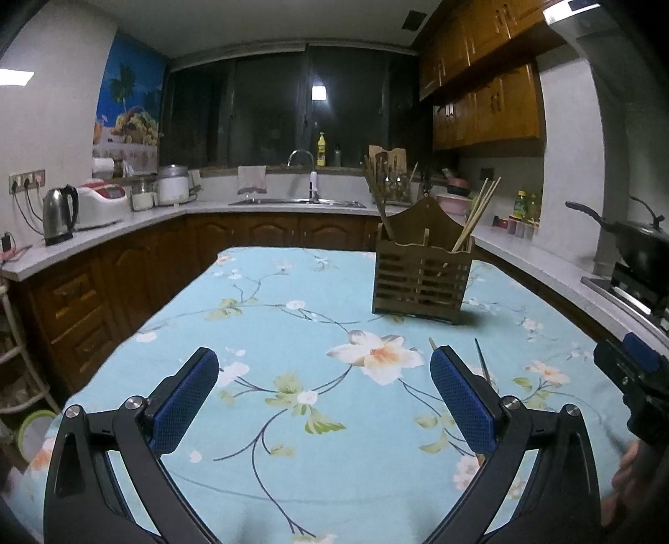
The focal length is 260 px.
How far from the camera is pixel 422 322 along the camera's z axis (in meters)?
0.368

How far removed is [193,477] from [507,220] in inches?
64.84

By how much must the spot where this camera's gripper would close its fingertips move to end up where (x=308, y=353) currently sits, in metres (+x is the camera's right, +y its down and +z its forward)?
(-0.016, 0.058, 0.166)

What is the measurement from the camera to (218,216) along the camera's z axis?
1.383 meters

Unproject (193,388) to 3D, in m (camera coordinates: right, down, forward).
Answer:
(-0.049, 0.043, 0.083)

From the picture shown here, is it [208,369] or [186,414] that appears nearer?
[186,414]

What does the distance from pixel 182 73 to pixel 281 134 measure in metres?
1.282

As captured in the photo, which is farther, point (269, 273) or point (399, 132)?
point (399, 132)

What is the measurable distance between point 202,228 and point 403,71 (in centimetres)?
204.6

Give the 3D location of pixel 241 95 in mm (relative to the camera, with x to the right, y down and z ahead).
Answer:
(-696, -1544, 1757)

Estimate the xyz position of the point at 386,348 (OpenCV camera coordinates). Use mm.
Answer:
(81, 92, 309)

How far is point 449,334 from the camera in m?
0.335

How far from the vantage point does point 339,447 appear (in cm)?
17.6

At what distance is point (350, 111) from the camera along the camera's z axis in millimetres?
1781

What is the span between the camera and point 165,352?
0.867 ft

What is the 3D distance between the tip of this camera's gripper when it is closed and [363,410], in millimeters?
131

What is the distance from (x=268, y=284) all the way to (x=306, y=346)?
20.2cm

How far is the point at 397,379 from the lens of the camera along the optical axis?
254 mm

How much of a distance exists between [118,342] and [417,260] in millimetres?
1161

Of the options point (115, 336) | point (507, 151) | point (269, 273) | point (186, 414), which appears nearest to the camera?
point (186, 414)

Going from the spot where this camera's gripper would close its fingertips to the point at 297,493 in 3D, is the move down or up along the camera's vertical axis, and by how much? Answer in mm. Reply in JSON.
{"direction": "down", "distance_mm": 120}

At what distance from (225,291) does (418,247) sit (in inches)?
13.17

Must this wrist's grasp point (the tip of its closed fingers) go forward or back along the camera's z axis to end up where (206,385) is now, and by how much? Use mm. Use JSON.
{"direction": "back", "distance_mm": 37}

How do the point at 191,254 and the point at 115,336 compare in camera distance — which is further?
the point at 191,254

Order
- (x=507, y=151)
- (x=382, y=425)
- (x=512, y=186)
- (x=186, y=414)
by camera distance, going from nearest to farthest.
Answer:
(x=186, y=414)
(x=382, y=425)
(x=507, y=151)
(x=512, y=186)

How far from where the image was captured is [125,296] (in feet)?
2.932

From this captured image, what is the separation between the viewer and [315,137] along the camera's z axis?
1.852 meters
